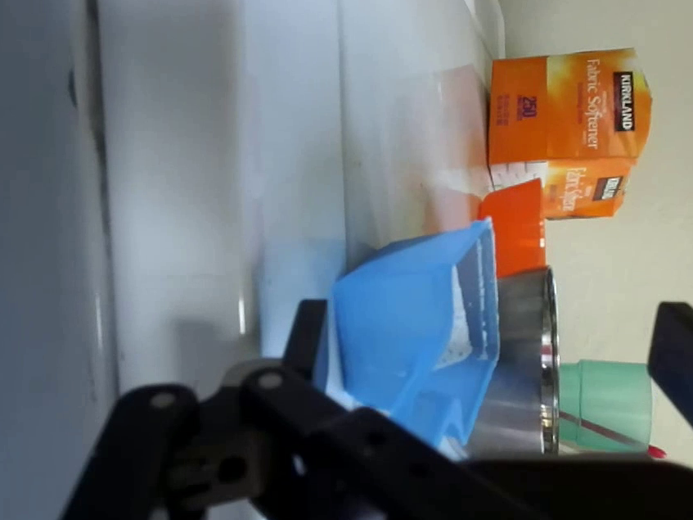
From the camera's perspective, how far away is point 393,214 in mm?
268

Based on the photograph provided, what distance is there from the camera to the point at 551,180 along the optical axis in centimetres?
55.1

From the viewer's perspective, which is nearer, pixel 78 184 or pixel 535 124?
pixel 78 184

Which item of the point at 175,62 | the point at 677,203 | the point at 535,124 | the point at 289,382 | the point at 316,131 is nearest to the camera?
the point at 289,382

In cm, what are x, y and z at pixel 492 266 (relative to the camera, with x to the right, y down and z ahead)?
(6.0, 0.3, 24.5)

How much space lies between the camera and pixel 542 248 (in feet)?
1.502

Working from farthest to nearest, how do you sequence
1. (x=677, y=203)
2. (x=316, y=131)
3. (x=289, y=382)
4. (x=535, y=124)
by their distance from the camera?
(x=677, y=203)
(x=535, y=124)
(x=316, y=131)
(x=289, y=382)

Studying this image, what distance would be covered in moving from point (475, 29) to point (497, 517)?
0.506 m

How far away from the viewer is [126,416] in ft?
0.345

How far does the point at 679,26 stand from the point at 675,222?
0.248m

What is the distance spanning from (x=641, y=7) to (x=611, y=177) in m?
0.354

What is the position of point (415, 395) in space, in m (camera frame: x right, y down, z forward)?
(0.023, 0.044, 0.196)

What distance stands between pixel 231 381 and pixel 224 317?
22 millimetres

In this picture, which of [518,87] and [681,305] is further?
[518,87]

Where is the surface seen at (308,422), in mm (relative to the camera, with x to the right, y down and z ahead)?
(-6, 27, 100)

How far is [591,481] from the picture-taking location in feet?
0.296

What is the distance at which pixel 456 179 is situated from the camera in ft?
1.316

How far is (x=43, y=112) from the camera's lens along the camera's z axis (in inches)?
6.19

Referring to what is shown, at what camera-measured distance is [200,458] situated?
0.111m

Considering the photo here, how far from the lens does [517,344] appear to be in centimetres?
26.8

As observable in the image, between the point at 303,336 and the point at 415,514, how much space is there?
0.211 feet

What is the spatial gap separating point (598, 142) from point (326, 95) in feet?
1.242
